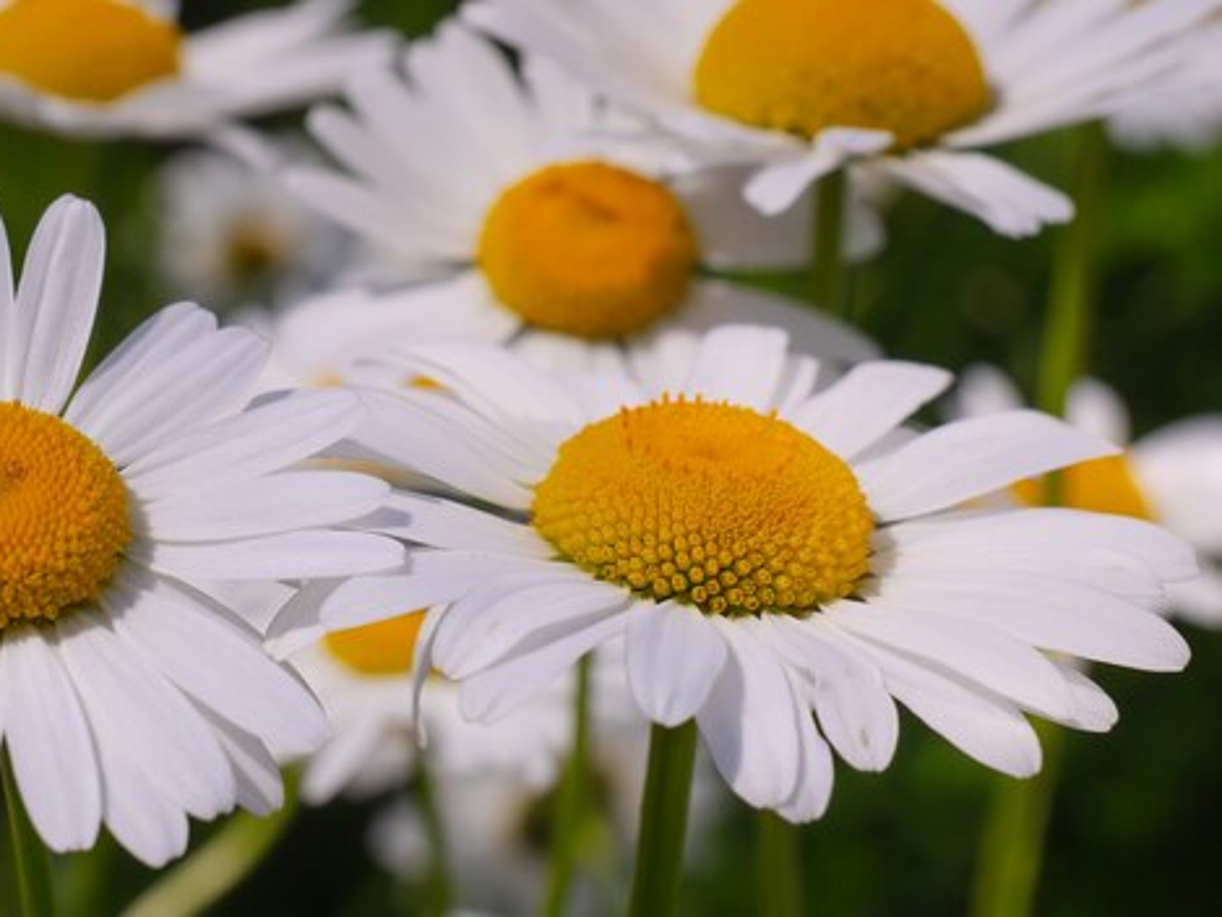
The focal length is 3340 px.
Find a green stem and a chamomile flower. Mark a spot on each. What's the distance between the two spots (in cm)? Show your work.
Green stem: pixel (1074, 277), depth ~ 21.1 cm
Chamomile flower: pixel (759, 556), depth ~ 17.2 cm
Offset across the image ~ 2.9 cm
Depth offset = 21.1 - 17.2 = 3.9 cm
Straight-line distance = sqrt(offset across the image**2 + depth offset**2) = sqrt(2.9**2 + 3.9**2) = 4.9 cm
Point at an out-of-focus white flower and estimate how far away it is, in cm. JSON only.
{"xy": [540, 217], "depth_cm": 21.9}
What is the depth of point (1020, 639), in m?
0.166
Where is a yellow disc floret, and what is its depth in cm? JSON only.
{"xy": [707, 509], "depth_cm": 17.3}
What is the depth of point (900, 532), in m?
0.182
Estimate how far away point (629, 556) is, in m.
0.172
